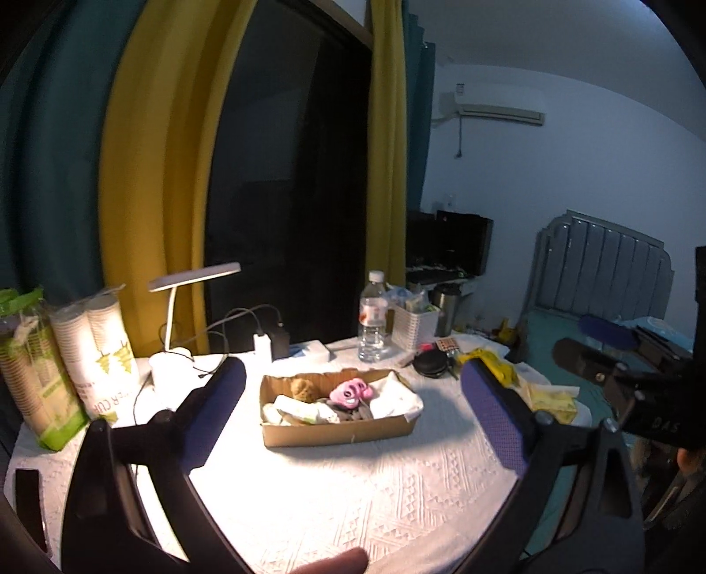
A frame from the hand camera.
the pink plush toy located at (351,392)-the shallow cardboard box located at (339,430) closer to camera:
The shallow cardboard box
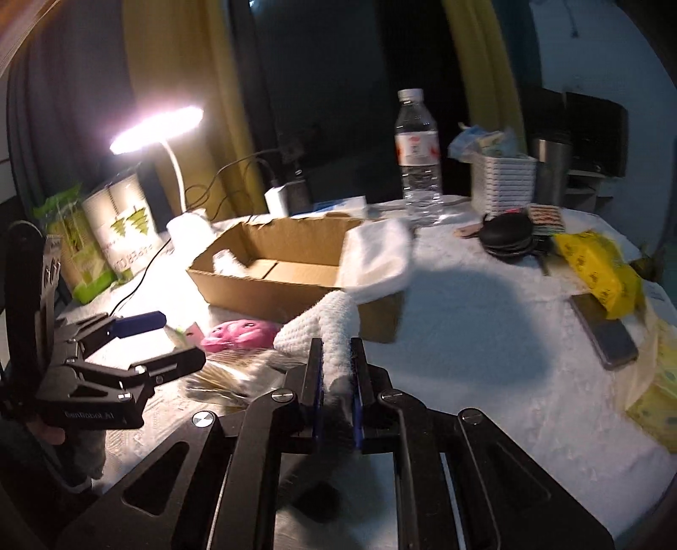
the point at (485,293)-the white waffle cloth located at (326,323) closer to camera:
The white waffle cloth located at (326,323)
